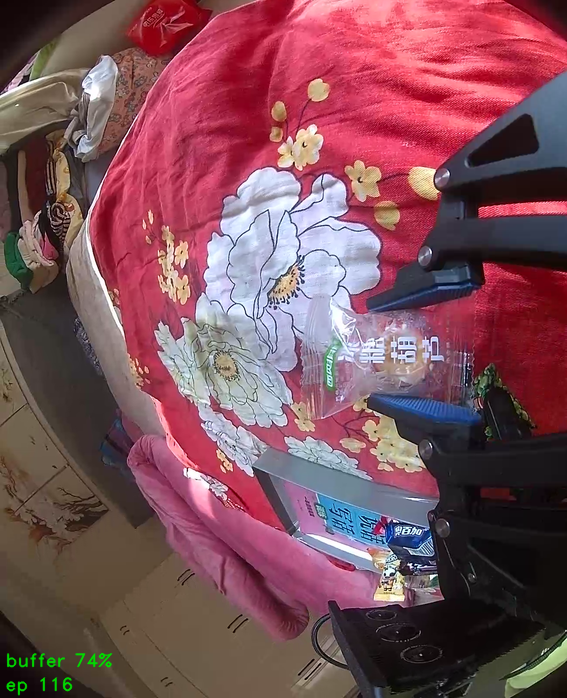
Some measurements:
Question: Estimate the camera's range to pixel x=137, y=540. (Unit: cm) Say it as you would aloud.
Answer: One hundred seventy-six centimetres

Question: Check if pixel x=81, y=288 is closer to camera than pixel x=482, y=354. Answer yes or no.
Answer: No

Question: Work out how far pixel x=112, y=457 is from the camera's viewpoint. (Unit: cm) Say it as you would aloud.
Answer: One hundred fifty centimetres

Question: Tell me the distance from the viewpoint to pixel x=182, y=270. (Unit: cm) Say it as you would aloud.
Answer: Twenty-four centimetres

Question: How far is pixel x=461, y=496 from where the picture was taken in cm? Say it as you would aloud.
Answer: Six centimetres

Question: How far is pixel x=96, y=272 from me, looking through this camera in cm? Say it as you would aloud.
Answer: Fifty-three centimetres

